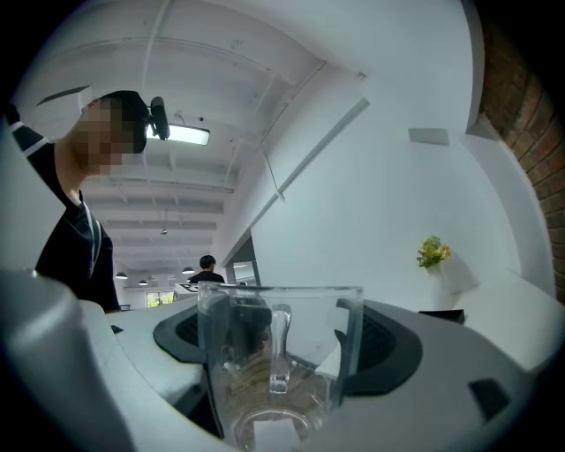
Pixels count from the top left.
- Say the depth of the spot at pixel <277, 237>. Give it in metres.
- 1.619 metres
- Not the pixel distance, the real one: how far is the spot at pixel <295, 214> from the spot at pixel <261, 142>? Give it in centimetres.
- 134.0 centimetres
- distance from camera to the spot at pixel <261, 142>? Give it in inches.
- 72.3 inches
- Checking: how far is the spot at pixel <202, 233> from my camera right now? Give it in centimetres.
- 468.1 centimetres
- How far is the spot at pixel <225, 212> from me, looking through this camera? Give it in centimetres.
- 353.4 centimetres
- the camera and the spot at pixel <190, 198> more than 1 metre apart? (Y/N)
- Y
